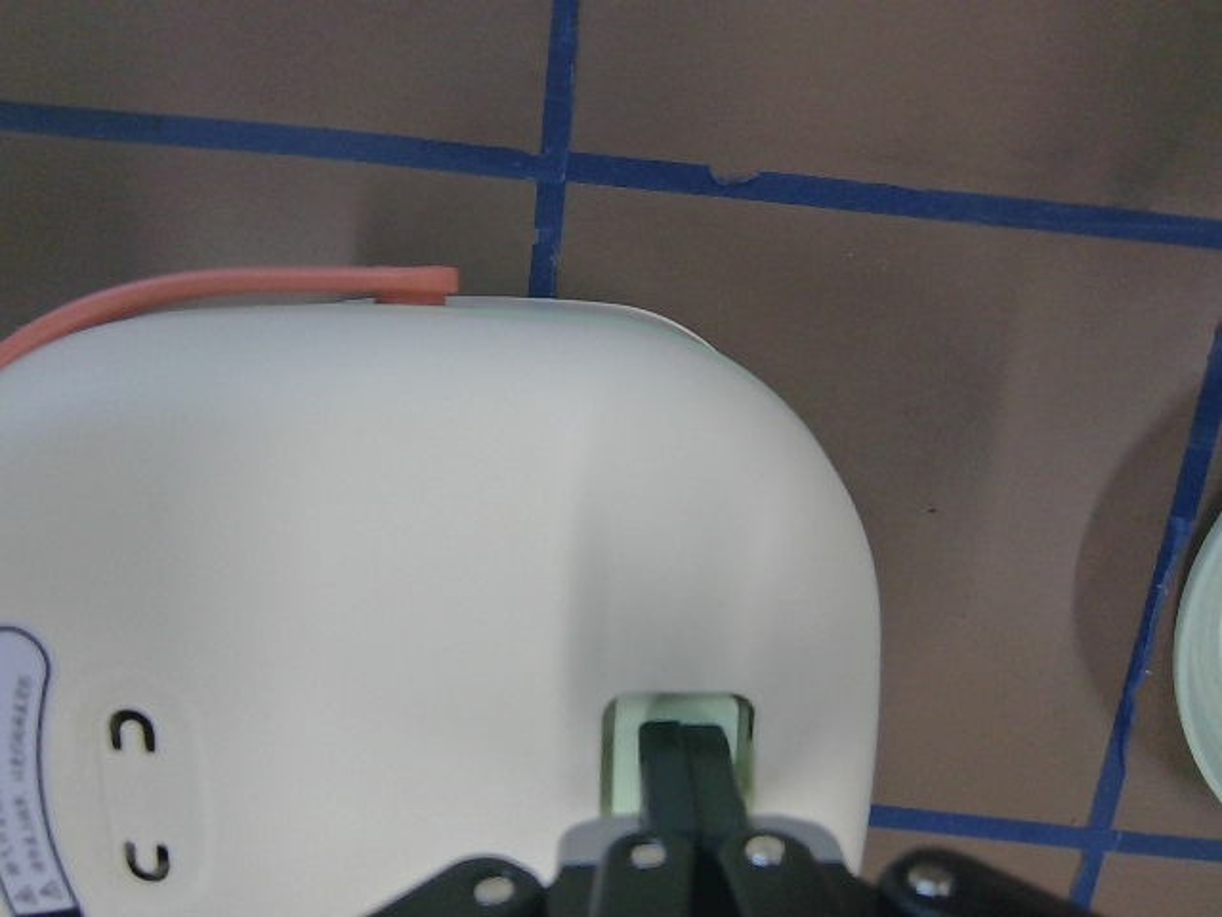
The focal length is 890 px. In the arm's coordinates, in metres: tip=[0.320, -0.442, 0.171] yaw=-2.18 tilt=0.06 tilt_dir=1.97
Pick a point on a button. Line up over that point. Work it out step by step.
Button: pixel (623, 761)
Spot straight below the gripper: (661, 533)
Offset right in the image ≈ -0.010 m
Offset up in the image ≈ 0.007 m, after correcting for the viewing angle (in raw pixels, the point is below the landing spot)
Image right, in the arm's axes = (cos(yaw), sin(yaw)) = (cos(-2.18), sin(-2.18)) = (-0.572, -0.820)
Image up, in the arm's axes = (-sin(yaw), cos(yaw)) = (0.820, -0.572)
Move = offset right × image right + offset up × image up = -0.010 × (-0.572, -0.820) + 0.007 × (0.820, -0.572) = (0.011, 0.004) m
Goal = tip + move = (0.320, -0.442) + (0.011, 0.004) = (0.331, -0.438) m
Distance to move = √(0.011² + 0.004²) = 0.012 m
Lined up before moving (within 0.02 m)? 0.012 < 0.02, so yes
